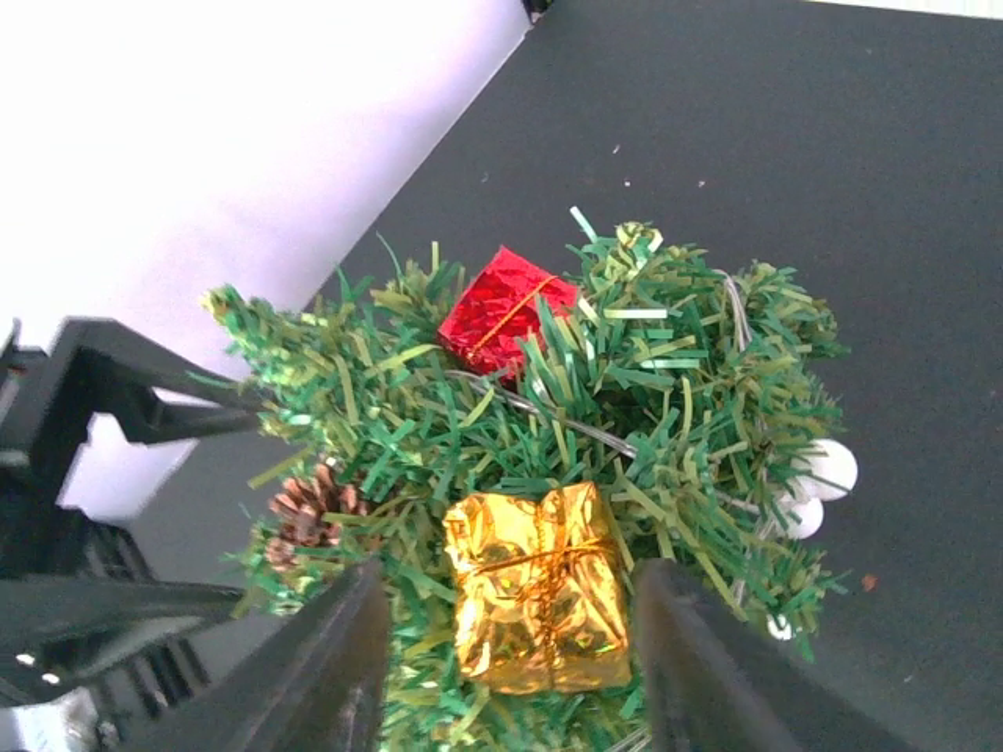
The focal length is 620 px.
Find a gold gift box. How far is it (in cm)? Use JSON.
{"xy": [541, 588], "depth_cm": 11.4}
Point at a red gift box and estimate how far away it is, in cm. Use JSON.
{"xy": [499, 310], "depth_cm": 16.9}
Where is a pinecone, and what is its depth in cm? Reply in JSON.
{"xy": [306, 508], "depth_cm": 16.0}
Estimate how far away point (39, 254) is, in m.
0.474
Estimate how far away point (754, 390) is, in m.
0.140
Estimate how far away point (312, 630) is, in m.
0.069
